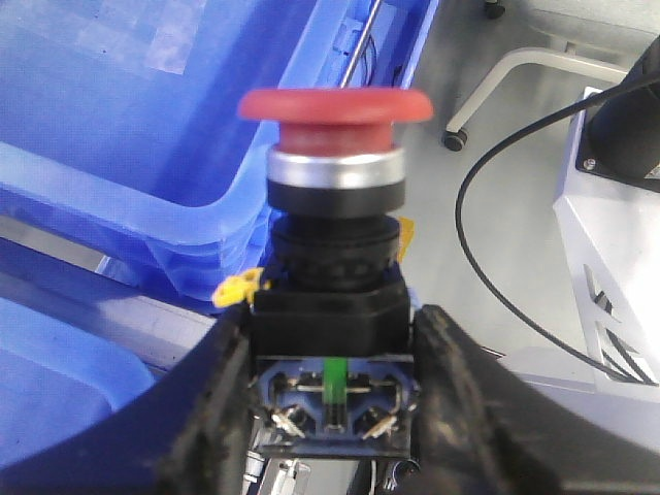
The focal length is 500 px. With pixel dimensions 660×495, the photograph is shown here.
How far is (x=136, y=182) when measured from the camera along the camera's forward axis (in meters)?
0.361

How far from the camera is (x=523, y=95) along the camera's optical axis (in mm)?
1403

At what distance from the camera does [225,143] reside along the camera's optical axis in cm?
38.4

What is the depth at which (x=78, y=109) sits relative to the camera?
374mm

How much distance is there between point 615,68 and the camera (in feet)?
2.977

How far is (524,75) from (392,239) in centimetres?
148.2

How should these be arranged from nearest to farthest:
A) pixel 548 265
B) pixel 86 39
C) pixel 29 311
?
pixel 29 311 → pixel 86 39 → pixel 548 265

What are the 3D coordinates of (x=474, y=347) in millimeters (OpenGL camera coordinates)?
(27, -23, -95)

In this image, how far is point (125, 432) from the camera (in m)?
0.064

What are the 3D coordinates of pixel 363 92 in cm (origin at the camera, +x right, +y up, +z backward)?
(0.6, 2.3, -8.8)

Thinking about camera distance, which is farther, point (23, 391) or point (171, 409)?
point (23, 391)

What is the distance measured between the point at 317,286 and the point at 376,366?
0.021 meters

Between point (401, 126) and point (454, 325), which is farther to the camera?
point (401, 126)

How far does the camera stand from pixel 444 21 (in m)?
1.495

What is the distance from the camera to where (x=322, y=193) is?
9.7 centimetres

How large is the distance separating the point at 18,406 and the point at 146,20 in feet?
0.981

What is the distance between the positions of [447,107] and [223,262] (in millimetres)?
1237

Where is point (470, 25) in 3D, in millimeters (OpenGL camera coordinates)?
(410, 584, -1492)

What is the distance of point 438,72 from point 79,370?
139.6 cm

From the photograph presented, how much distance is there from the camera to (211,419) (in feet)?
0.253

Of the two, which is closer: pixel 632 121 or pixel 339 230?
pixel 339 230

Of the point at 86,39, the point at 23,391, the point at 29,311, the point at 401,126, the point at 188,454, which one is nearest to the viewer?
the point at 188,454

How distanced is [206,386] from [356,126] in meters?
0.050
